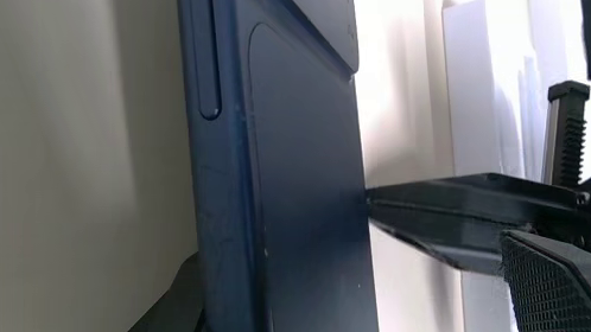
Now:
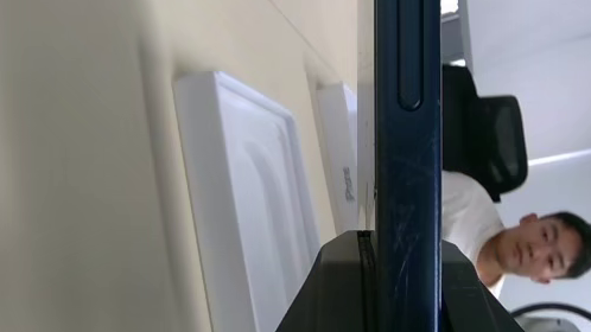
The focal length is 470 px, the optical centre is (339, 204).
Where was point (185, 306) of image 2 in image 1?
hidden
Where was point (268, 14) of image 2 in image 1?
out of view
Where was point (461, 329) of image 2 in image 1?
on the gripper
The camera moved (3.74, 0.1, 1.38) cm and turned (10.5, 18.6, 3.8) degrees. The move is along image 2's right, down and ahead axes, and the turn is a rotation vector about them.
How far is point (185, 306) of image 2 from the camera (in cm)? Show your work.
Match in image 1: hidden, so can't triangulate
Estimated depth ≈ 17.4 cm
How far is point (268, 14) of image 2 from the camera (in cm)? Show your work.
Match in image 1: out of view, so can't triangulate
Estimated depth ≈ 31.5 cm
